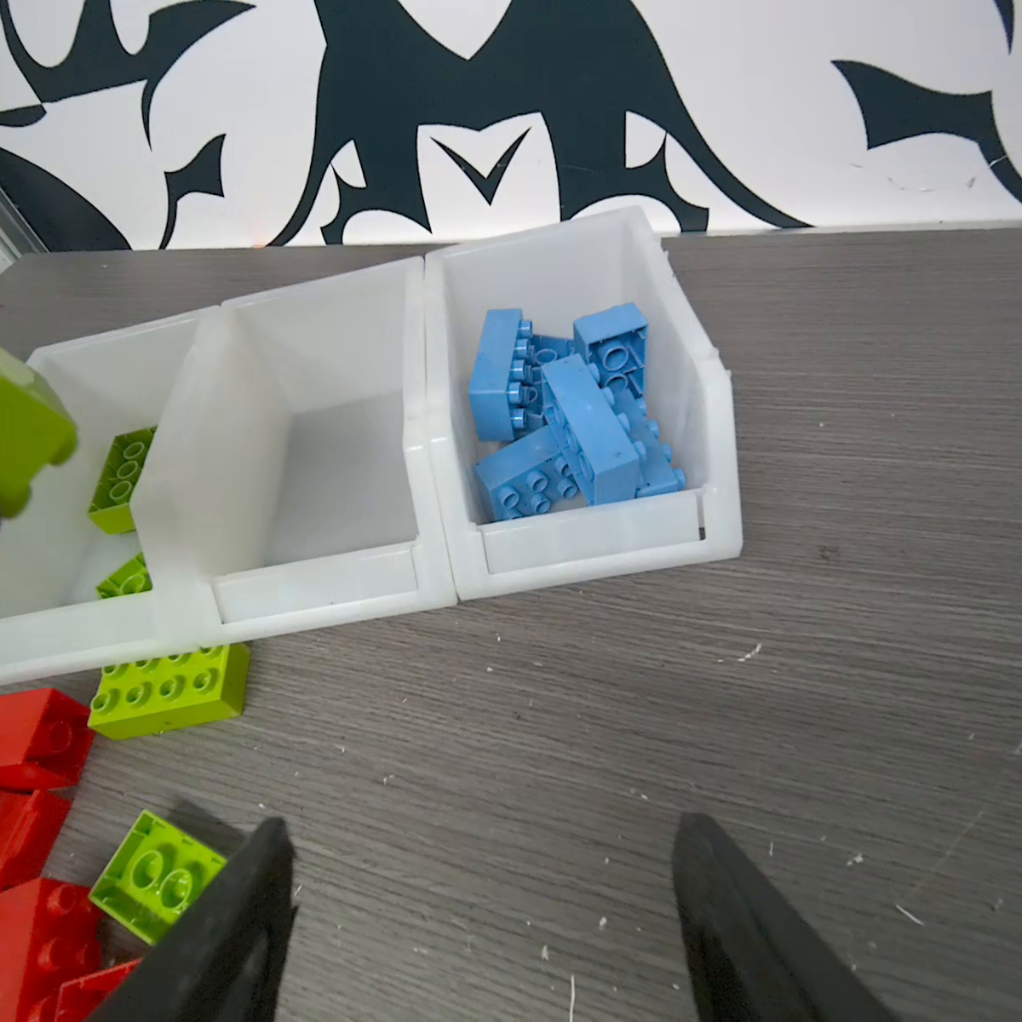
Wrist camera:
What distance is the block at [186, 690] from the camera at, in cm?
That's 25.5 cm.
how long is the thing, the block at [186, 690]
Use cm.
Probably 6.8 cm.
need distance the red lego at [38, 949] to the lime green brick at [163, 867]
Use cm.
About 4.0 cm apart.
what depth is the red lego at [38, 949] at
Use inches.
7.7 in, roughly.
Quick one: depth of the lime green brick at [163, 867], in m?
0.220 m, roughly.
